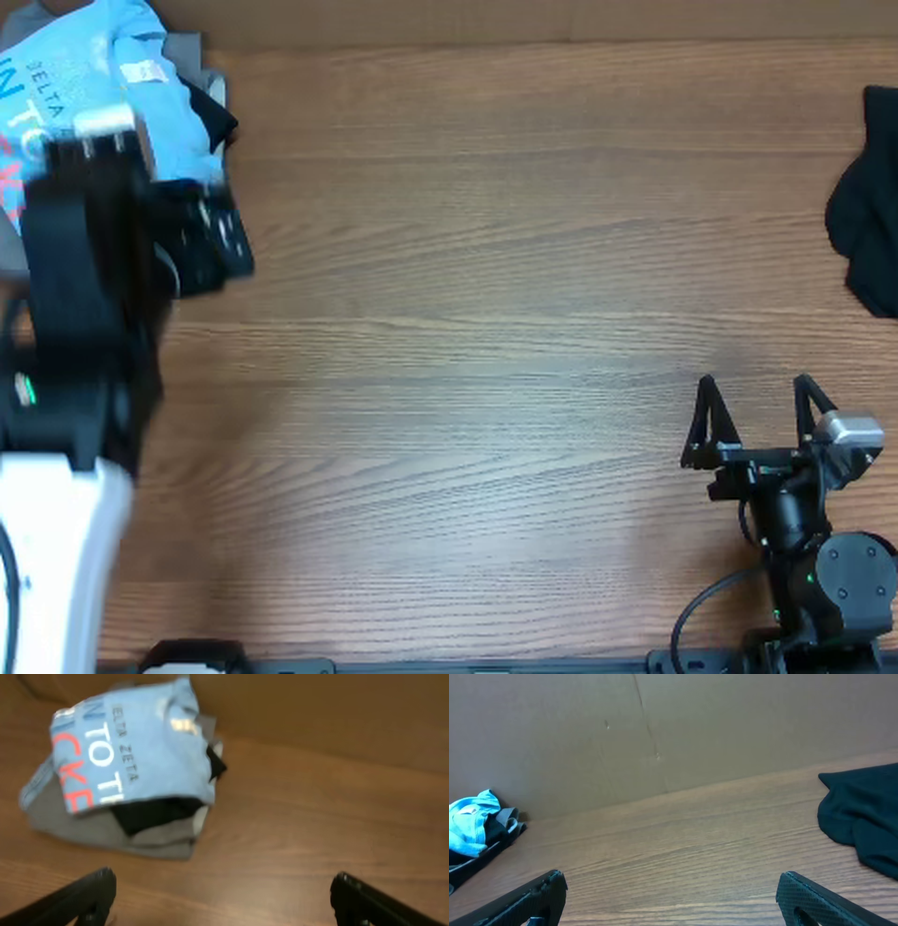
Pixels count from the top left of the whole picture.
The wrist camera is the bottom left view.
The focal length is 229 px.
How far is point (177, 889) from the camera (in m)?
0.360
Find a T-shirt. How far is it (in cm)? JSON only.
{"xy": [133, 740], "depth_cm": 34.2}
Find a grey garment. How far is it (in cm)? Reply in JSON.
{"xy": [161, 842], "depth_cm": 34.8}
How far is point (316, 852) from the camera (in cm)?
41.1
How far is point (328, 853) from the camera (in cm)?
41.1
